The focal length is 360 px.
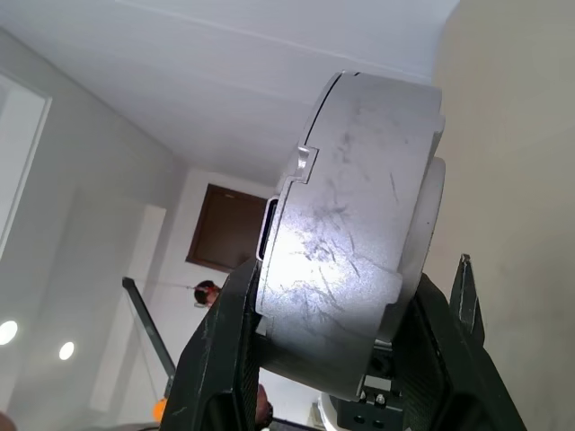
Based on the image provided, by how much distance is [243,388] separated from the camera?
6.1cm

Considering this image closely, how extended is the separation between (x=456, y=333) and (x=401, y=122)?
0.045 meters

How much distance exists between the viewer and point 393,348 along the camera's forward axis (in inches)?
3.29

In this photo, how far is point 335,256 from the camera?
0.069 metres

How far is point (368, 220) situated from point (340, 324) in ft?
0.070

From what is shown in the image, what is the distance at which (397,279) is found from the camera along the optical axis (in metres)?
0.066

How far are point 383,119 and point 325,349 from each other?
51mm

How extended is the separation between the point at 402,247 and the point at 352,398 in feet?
0.111

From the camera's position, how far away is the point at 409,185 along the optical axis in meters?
0.070

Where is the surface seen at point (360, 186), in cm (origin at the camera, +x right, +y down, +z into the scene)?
(1.6, -0.5, 7.2)

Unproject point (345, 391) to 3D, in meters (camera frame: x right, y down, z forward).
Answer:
(0.013, 0.037, 0.072)

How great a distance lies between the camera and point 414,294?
0.071 meters

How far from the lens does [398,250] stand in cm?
6.7

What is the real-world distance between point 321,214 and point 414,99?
0.118 feet

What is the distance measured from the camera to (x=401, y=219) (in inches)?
2.71

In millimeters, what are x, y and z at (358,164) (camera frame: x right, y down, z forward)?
(16, -10, 74)

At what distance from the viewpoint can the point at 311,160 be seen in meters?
0.075

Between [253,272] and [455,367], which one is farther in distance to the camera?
[253,272]
